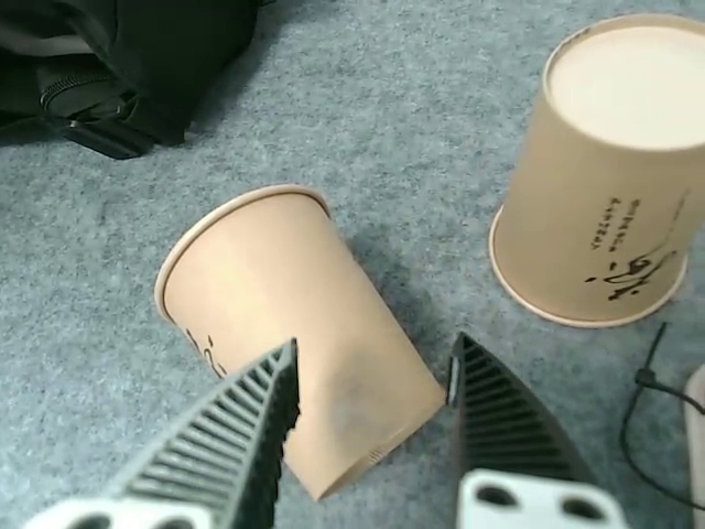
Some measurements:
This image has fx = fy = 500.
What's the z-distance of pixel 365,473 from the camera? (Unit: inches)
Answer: 7.5
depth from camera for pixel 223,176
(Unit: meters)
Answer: 0.281
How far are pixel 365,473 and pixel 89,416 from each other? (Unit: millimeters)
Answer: 128
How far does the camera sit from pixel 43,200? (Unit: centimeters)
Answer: 30.2
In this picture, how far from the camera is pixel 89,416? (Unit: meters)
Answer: 0.225
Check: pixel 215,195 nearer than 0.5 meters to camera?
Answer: Yes.
